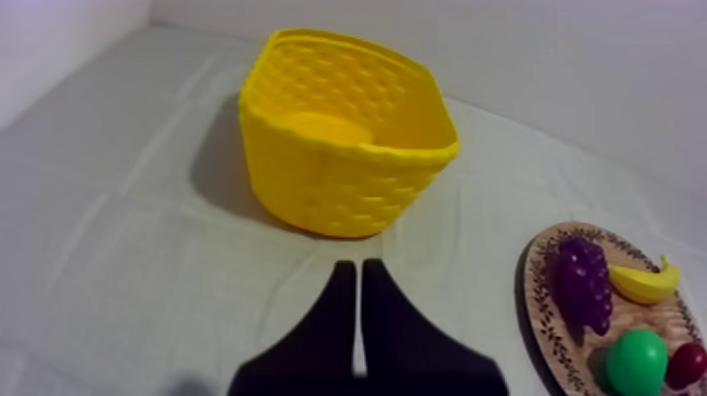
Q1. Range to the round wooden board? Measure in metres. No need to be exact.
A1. 0.34

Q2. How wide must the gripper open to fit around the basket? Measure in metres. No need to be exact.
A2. 0.18

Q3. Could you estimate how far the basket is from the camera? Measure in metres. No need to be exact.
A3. 0.51

